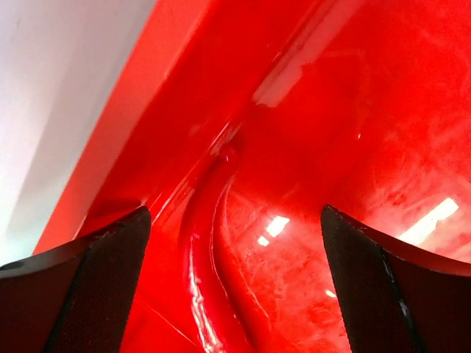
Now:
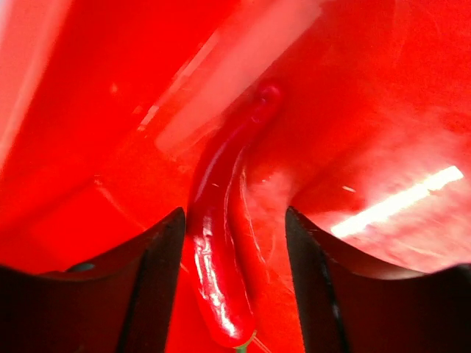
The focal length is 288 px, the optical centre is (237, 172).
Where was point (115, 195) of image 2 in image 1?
hidden
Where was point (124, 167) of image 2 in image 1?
hidden
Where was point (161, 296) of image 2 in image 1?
on the gripper
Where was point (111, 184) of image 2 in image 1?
hidden
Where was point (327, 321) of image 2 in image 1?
on the gripper
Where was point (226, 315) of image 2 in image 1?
out of view
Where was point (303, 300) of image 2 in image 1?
on the gripper
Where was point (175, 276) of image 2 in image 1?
on the gripper
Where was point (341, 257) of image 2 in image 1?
on the gripper
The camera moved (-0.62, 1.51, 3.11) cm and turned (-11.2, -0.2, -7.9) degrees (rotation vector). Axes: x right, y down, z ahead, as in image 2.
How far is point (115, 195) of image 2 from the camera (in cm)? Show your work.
Same point in image 1: hidden, so can't triangulate
Depth: about 18.8 cm
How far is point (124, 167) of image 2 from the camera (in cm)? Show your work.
Same point in image 1: hidden, so can't triangulate
Depth: about 17.5 cm
